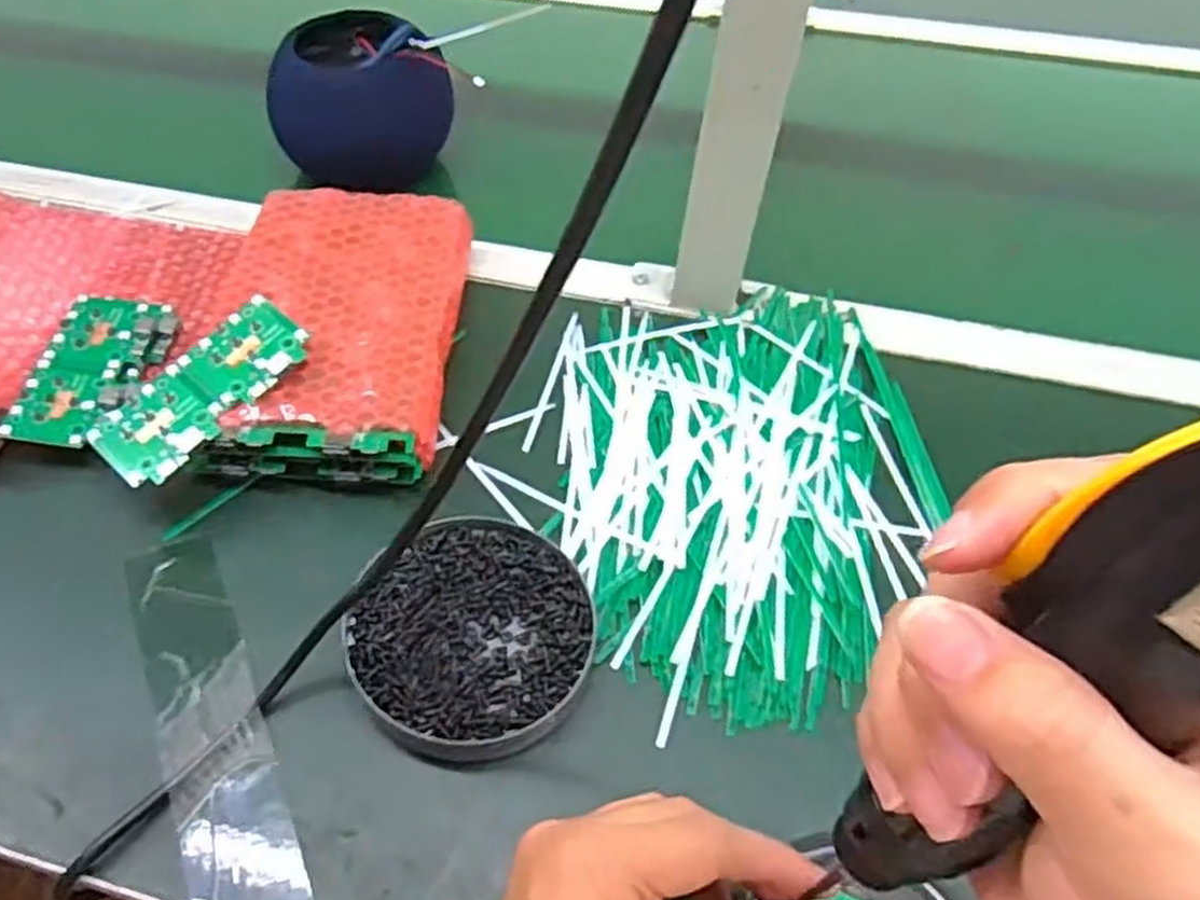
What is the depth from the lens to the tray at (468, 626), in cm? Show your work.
Opposite edges: (341, 641), (595, 641)
Physical span across the view: about 11.7 cm
Span in the image = 595 - 341 = 254 px
Focal length: about 860 px
Depth = focal length * physical span / span in the image = 860 * 11.7 / 254 = 39.6 cm
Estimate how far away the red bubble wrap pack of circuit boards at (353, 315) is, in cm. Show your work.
Opposite edges: (333, 189), (333, 480)
Physical span across the view: about 17.3 cm
Span in the image = 480 - 189 = 291 px
Depth = focal length * physical span / span in the image = 860 * 17.3 / 291 = 51.1 cm
